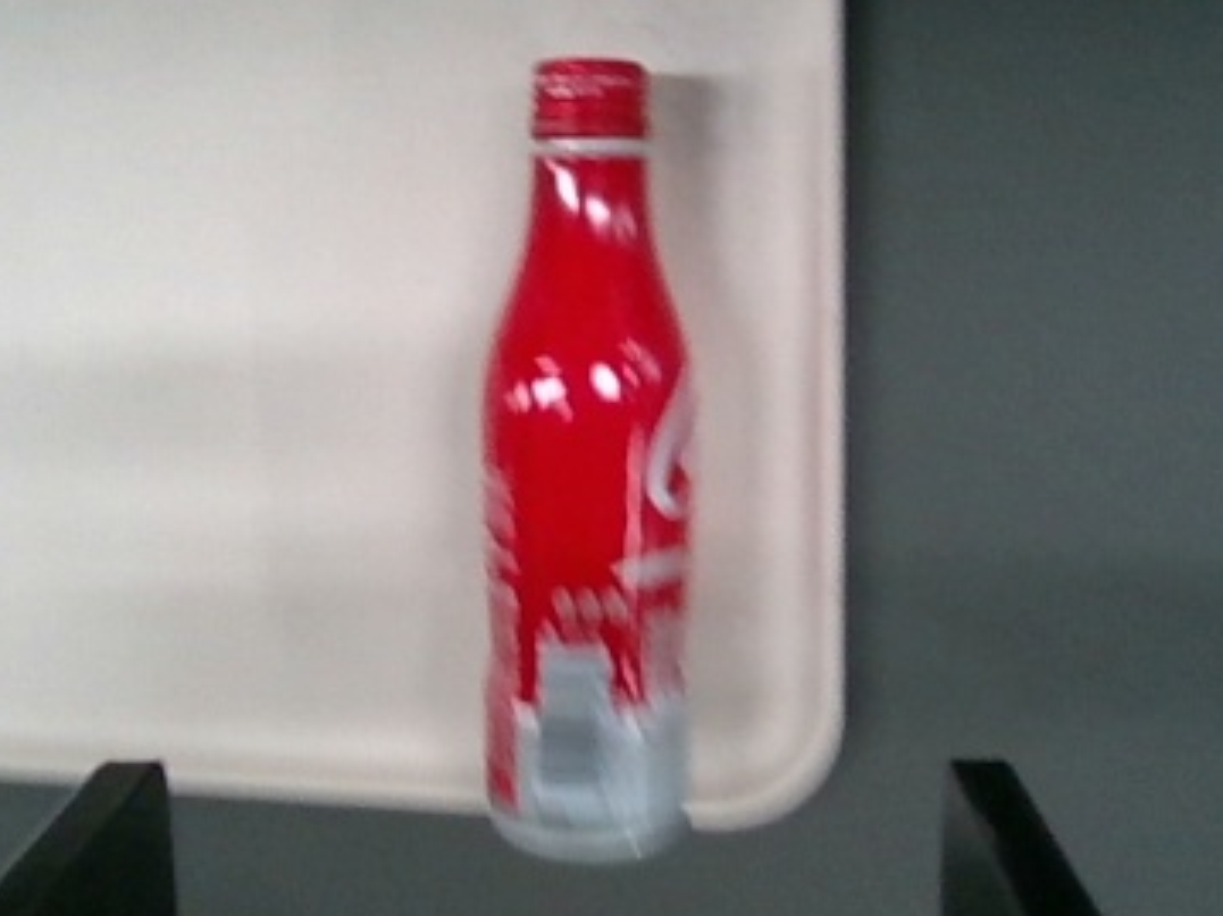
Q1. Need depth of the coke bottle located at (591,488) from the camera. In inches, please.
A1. 12.7 inches.

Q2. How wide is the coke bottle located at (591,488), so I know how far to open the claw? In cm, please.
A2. 5.1 centimetres.

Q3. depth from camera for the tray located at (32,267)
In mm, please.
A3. 374 millimetres.

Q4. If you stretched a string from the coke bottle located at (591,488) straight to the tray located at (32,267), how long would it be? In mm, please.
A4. 179 millimetres.

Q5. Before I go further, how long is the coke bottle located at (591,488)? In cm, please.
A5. 20.2 centimetres.

